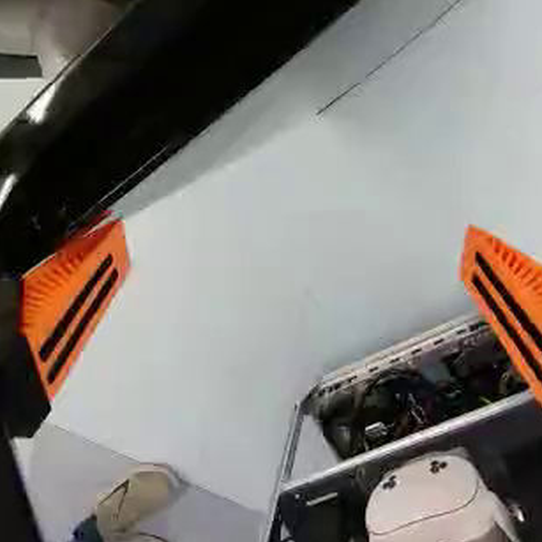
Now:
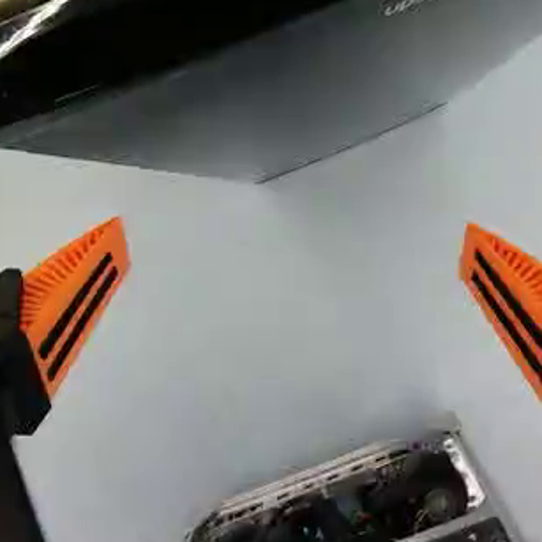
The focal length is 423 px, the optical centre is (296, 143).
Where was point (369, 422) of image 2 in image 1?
[447, 301]
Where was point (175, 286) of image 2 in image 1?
[240, 205]
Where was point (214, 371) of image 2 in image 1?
[292, 274]
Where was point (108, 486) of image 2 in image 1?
[221, 374]
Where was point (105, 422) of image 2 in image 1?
[206, 326]
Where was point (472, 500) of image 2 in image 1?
out of view
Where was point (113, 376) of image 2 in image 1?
[204, 289]
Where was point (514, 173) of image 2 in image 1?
out of view
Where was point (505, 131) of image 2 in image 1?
out of view
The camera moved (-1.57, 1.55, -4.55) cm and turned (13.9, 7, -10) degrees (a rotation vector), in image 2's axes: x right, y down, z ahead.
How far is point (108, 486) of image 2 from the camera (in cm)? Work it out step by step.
Same point in image 1: (221, 374)
Lens distortion: too large to triangulate
Estimated depth ≈ 84.9 cm
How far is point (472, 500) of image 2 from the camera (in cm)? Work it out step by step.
Same point in image 1: out of view, so can't triangulate
Estimated depth ≈ 72.7 cm
